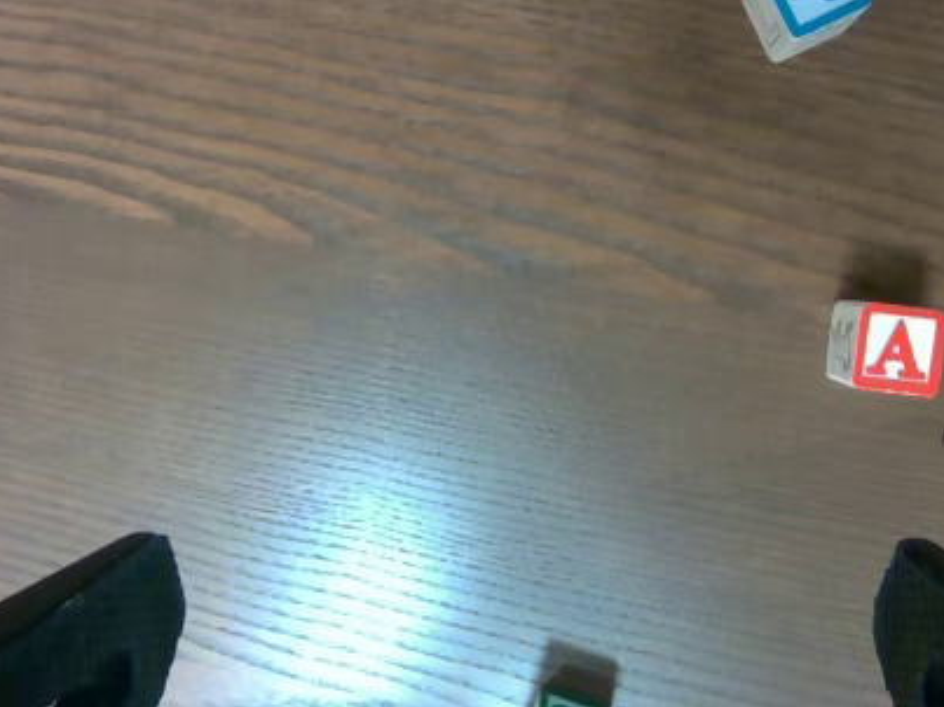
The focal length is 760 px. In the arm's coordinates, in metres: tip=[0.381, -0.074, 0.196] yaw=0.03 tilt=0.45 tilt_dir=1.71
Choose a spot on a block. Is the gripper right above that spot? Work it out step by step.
Block: pixel (891, 349)
Going straight down, the gripper lands at: (545, 388)
Offset right in the picture ≈ 0.120 m
Offset up in the picture ≈ 0.019 m
Picture right, in the arm's axes = (cos(yaw), sin(yaw)) = (cos(0.03), sin(0.03)) = (1.000, 0.030)
Picture up, in the arm's axes = (-sin(yaw), cos(yaw)) = (-0.030, 1.000)
Move = offset right × picture right + offset up × picture up = 0.120 × (1.000, 0.030) + 0.019 × (-0.030, 1.000) = (0.119, 0.023) m
Goal = tip + move = (0.381, -0.074) + (0.119, 0.023) = (0.500, -0.051) m
Length of the move = √(0.119² + 0.023²) = 0.121 m
Lined up (within 0.02 m)? 0.121 ≥ 0.02, so no
